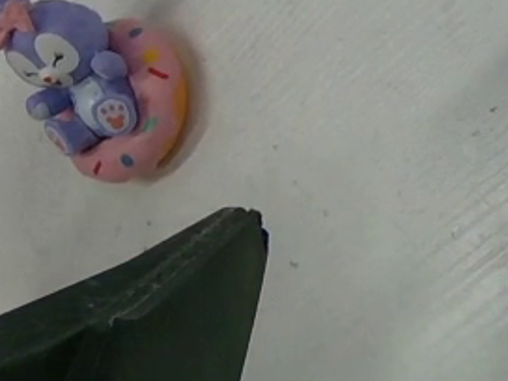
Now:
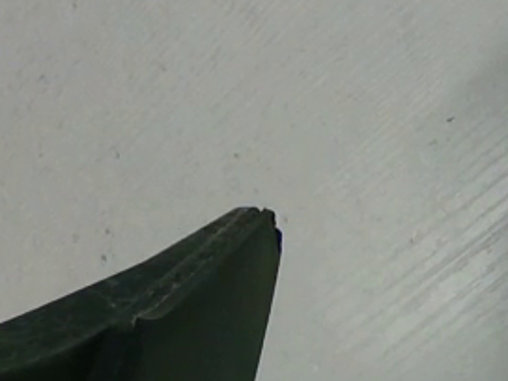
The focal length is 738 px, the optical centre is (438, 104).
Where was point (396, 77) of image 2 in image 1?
[437, 65]
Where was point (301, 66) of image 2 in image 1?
[340, 55]
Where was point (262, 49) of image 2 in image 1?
[301, 38]
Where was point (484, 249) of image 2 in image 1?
out of view
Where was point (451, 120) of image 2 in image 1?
[494, 110]
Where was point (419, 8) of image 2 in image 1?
out of view
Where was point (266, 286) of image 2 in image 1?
on the gripper
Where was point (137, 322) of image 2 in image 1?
on the gripper
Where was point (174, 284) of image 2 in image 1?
on the gripper
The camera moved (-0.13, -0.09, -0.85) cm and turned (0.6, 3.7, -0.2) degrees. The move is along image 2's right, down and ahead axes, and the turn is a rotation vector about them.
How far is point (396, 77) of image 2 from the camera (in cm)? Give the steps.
In image 1: (437, 65)
Lens distortion: small
Without the rotation = (437, 65) rotated by (-0.6, -3.7, 0.2) degrees = (389, 73)
Disparity in x = 389 - 396 = -7 px, too small to triangulate
Depth ≈ 23.5 cm
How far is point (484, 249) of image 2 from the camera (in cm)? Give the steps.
In image 1: out of view, so can't triangulate
Depth ≈ 21.5 cm
